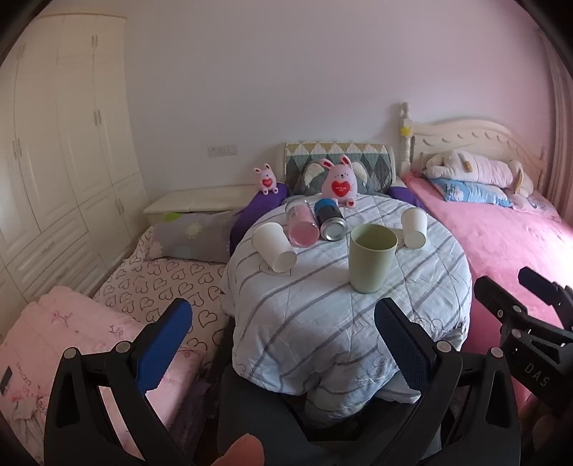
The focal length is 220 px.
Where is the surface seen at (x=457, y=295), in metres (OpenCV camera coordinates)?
(0.331, 0.112, 0.306)

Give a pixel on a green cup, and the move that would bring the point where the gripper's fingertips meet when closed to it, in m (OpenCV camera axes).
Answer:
(372,260), offset (0.137, 0.002, 0.179)

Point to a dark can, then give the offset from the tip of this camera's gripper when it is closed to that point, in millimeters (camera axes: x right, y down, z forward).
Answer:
[330, 219], offset (110, -70, 352)

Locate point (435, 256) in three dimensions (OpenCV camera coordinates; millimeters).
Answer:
(343, 47, 404)

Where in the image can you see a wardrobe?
(54, 161)

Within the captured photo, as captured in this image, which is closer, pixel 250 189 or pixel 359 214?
pixel 359 214

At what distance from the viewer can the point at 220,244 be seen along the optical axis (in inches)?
45.69

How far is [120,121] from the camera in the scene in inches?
55.92

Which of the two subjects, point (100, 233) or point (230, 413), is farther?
point (100, 233)

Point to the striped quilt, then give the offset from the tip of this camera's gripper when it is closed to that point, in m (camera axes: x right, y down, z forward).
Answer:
(322, 323), offset (0.064, 0.099, 0.187)

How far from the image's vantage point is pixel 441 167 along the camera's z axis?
3.443 feet

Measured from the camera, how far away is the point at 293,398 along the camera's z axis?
434 millimetres

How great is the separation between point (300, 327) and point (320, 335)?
3.5 centimetres

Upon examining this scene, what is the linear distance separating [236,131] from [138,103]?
1.064 meters

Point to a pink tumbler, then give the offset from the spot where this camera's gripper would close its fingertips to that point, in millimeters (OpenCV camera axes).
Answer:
[302, 223], offset (44, -61, 340)

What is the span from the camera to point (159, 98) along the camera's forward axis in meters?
1.397

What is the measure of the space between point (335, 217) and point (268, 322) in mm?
266

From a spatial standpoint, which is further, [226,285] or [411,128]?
[411,128]

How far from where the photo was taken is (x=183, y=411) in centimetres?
45.6

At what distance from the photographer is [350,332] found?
298 mm

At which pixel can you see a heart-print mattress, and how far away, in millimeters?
(161, 287), 1031 millimeters

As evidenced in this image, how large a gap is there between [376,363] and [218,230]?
1056 millimetres

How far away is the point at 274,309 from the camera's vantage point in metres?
0.357
